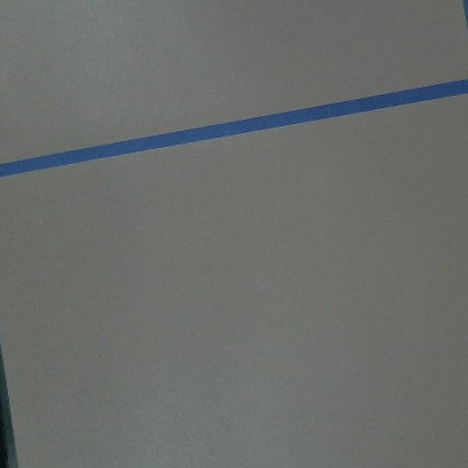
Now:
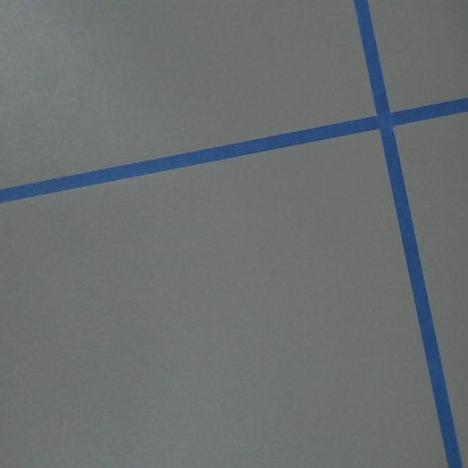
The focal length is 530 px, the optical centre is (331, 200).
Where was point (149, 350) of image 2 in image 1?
[239, 306]
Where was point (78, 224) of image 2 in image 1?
[173, 181]
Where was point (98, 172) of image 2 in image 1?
[193, 131]
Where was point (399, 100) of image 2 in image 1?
out of view
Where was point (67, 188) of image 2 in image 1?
[163, 146]
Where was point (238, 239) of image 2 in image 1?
[328, 201]
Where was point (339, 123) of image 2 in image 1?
[435, 85]
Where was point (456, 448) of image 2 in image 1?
out of view
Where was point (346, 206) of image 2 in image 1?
[439, 171]
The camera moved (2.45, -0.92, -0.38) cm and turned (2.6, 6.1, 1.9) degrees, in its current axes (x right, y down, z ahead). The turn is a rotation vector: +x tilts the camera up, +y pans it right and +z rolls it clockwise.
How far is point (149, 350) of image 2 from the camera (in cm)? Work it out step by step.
Match in image 1: (239, 306)
Lens distortion: small
With the camera's turn undone = (239, 306) rotated by (-2.6, -6.1, -1.9) degrees = (182, 338)
Disparity in x = 182 - 149 = 33 px
Pixels from centre = 182 - 331 = -149 px
Depth = (focal length * move right - pixels from centre * move ahead) / disparity = (530 * 2.45 - (-149) * (-0.38)) / 33 = (1298.5 - 56.62) / 33 = 1241.88 / 33 = 37.6 cm
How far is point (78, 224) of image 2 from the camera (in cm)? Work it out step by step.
Match in image 1: (173, 181)
Lens distortion: small
With the camera's turn undone = (173, 181) rotated by (-2.6, -6.1, -1.9) degrees = (109, 211)
Disparity in x = 109 - 78 = 31 px
Pixels from centre = 109 - 331 = -222 px
Depth = (focal length * move right - pixels from centre * move ahead) / disparity = (530 * 2.45 - (-222) * (-0.38)) / 31 = (1298.5 - 84.36) / 31 = 1214.14 / 31 = 39.2 cm
